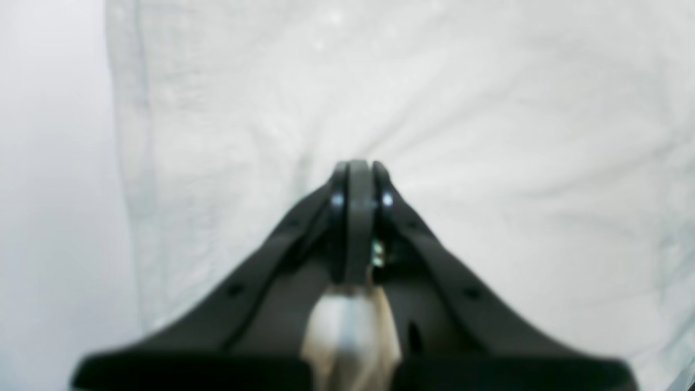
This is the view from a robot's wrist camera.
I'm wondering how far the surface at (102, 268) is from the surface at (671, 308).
Around 29.7 cm.
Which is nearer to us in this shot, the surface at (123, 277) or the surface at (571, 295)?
Looks like the surface at (123, 277).
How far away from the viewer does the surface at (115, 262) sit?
11.3 cm from the camera.
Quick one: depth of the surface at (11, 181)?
The depth is 9.7 cm.
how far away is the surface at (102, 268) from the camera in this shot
11.1 cm from the camera.
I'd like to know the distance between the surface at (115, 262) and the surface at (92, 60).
They're about 7.5 cm apart.
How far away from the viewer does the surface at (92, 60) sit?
It's 10.6 cm away.
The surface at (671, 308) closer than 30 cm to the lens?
yes
